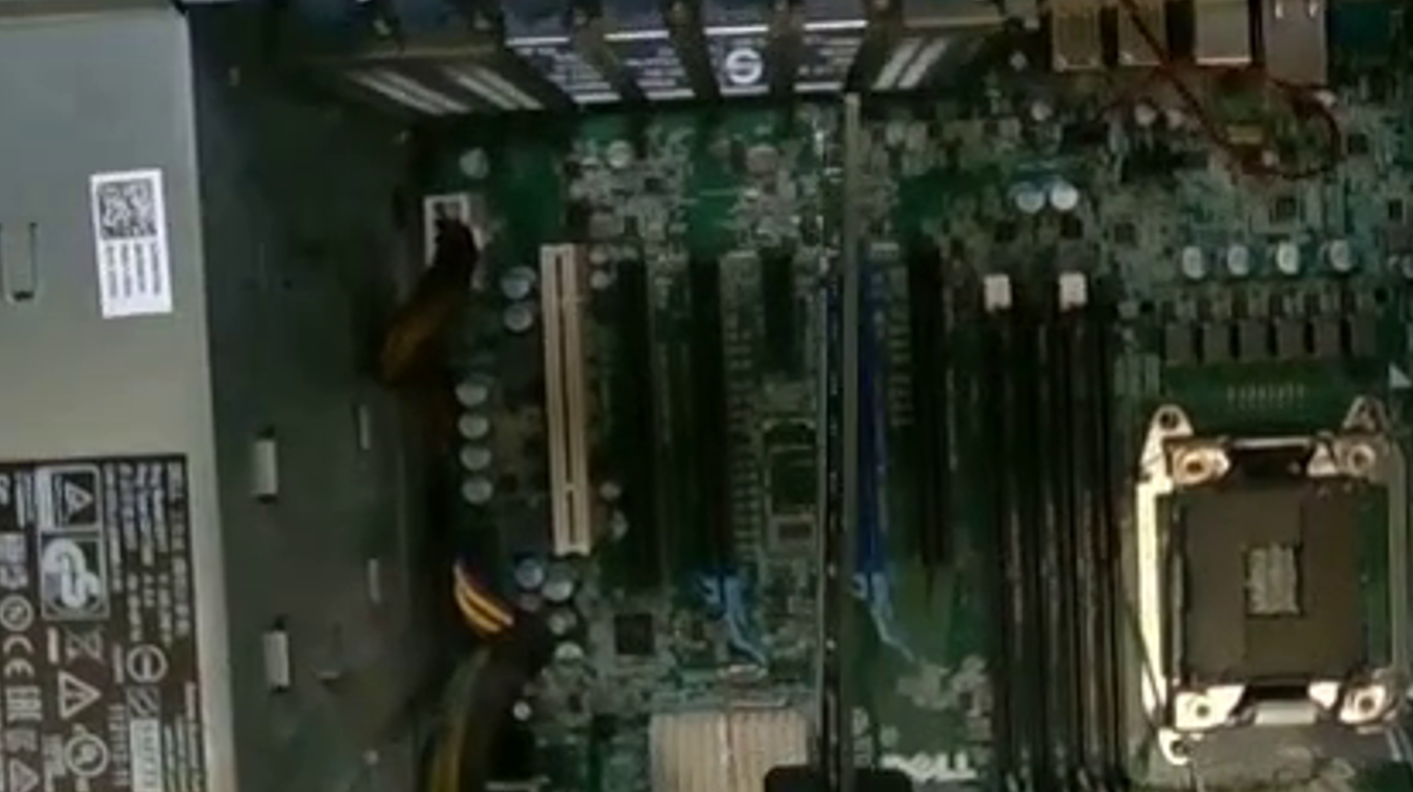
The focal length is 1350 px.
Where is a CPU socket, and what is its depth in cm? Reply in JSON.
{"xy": [1270, 540], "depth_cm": 38.3}
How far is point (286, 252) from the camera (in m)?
0.283
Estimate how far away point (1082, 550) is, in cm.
38.3
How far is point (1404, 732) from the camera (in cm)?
38.2
